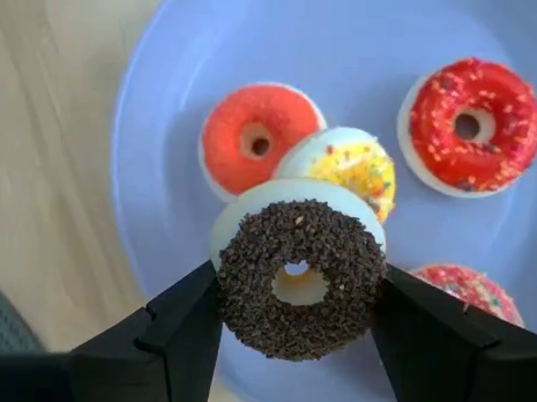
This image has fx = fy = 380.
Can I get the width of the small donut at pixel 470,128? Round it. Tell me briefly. My estimate is 5 centimetres.
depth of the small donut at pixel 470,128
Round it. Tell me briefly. That's 14 centimetres.
